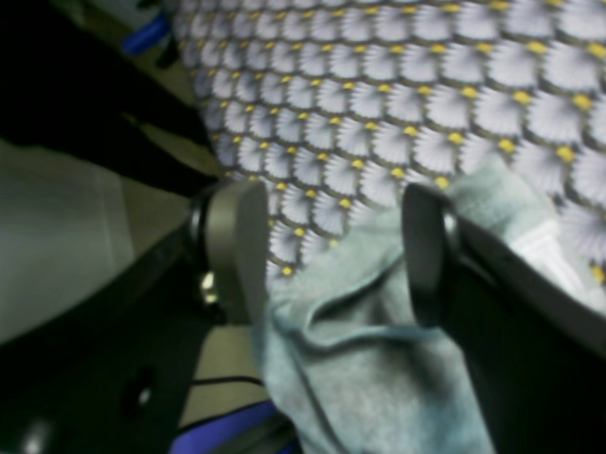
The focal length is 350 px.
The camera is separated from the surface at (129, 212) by 59.7 inches.
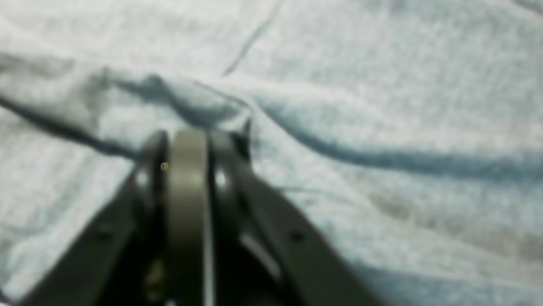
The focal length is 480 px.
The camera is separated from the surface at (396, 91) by 8.7 inches.
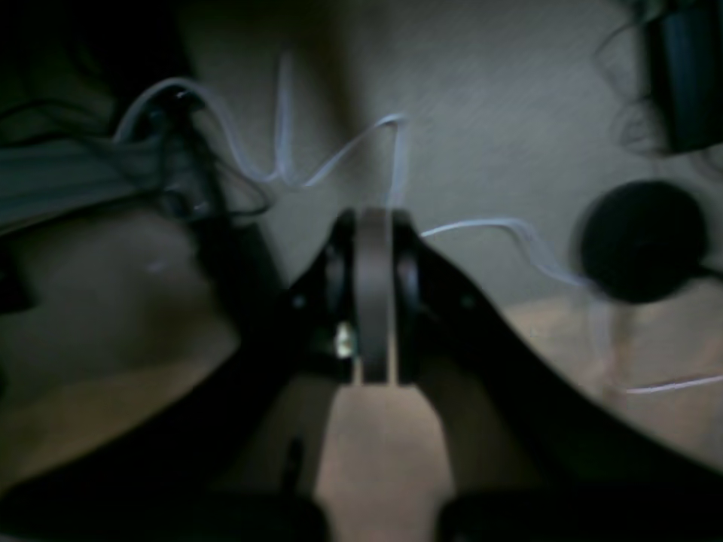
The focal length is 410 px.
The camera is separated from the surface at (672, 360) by 13.6 inches.
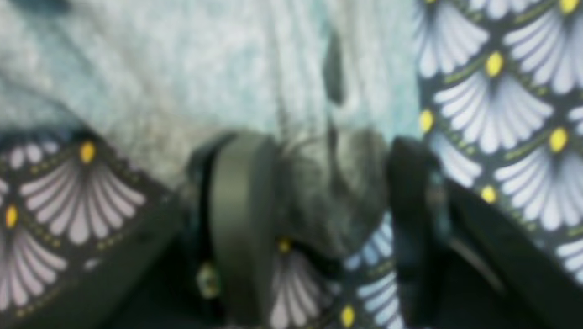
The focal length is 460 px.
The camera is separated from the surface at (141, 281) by 2.8 inches.
